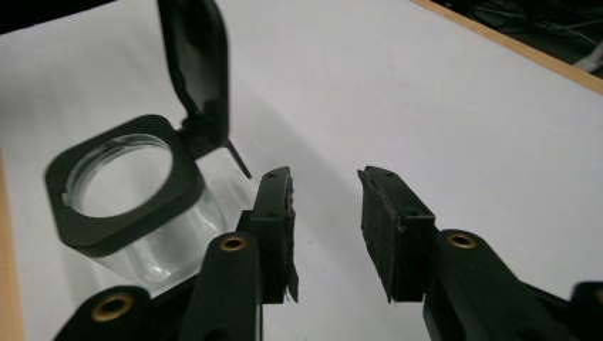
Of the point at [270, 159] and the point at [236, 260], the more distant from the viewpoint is the point at [270, 159].
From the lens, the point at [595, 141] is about 10.3 inches away.
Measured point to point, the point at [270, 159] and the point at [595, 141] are 10.9 inches apart.
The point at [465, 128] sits 11.0 inches from the camera.
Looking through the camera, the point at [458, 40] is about 14.0 inches away.
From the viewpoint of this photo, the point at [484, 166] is 10.0 inches away.
